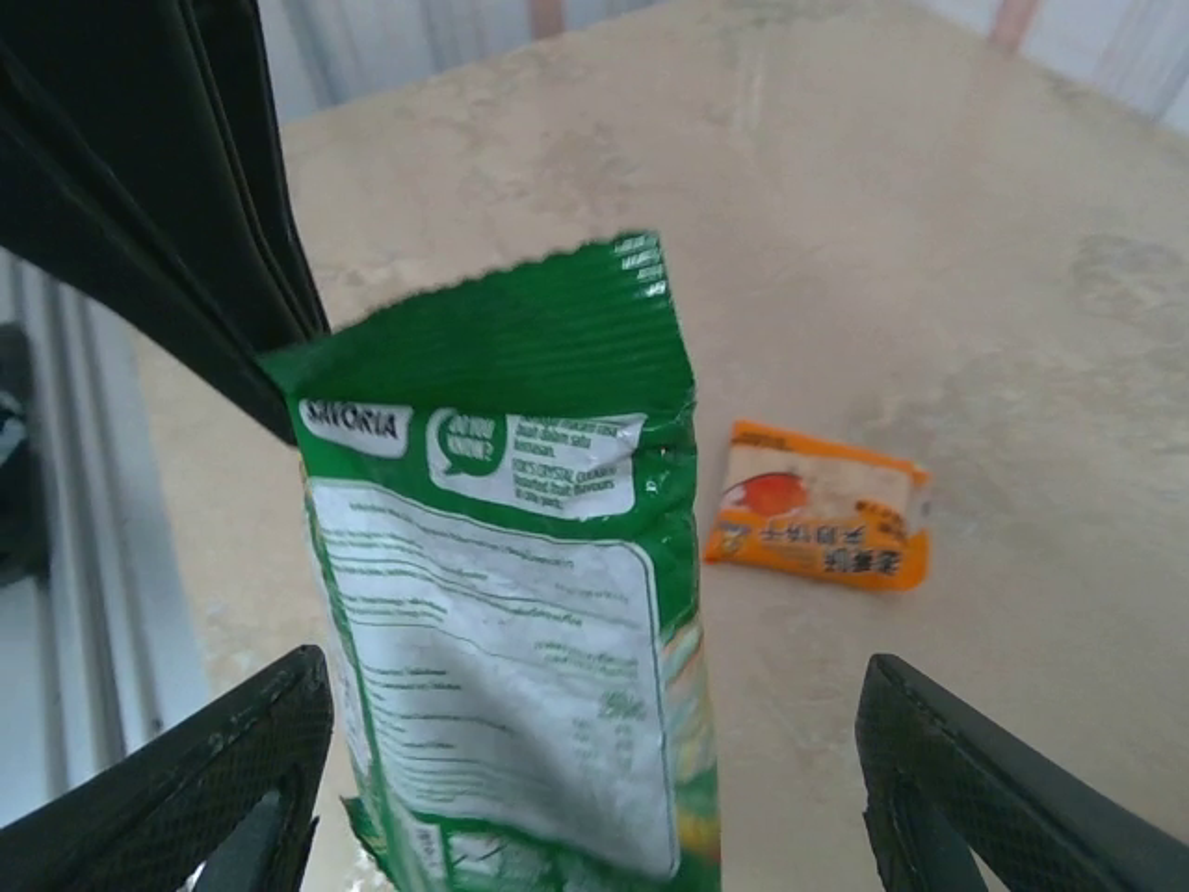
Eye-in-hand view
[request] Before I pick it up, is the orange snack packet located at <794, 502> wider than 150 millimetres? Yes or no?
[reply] No.
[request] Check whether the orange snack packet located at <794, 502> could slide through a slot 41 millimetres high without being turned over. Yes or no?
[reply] Yes.
